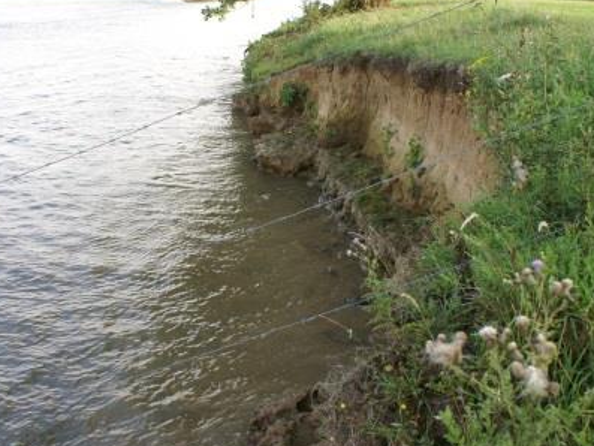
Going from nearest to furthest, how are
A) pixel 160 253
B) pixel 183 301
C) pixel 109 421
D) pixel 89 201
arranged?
1. pixel 109 421
2. pixel 183 301
3. pixel 160 253
4. pixel 89 201

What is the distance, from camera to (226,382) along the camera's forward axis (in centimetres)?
665

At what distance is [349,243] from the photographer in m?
9.39

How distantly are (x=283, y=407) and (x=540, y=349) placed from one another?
137 inches

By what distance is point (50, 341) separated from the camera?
7552 mm

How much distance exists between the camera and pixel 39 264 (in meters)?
9.67

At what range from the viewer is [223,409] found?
622 cm

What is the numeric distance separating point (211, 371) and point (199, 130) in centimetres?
1180

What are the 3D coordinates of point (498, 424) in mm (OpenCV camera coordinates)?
(926, 923, 3325)

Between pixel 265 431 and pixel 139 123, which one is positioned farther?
pixel 139 123

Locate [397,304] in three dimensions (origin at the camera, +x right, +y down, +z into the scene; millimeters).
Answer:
(700, 569, 5011)

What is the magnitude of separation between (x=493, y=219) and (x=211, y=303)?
397 cm

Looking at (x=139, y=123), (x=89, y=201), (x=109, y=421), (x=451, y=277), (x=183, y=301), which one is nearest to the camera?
(x=451, y=277)

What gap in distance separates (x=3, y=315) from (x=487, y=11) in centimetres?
960

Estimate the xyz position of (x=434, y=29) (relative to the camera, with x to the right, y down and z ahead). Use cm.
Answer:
(220, -310, 1132)

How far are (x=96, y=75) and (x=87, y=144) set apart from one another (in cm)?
1138

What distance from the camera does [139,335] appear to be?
7.61 m

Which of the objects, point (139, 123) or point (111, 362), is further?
point (139, 123)

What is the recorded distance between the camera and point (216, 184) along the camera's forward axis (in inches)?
512

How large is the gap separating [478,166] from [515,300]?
3450 millimetres

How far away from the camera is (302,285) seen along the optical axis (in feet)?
27.7

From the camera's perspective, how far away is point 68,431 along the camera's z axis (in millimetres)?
6099

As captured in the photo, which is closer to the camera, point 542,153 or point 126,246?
point 542,153
